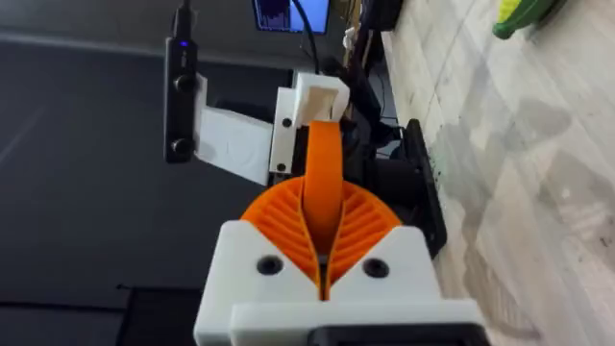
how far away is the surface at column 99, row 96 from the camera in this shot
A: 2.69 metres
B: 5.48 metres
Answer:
A
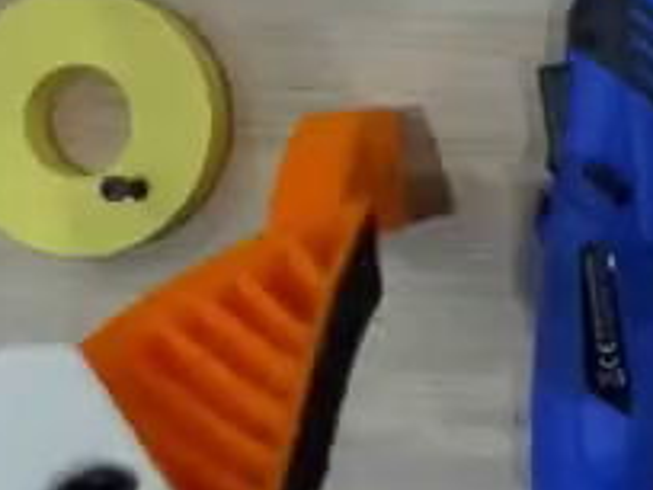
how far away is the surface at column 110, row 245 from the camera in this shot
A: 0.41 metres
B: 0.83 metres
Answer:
A
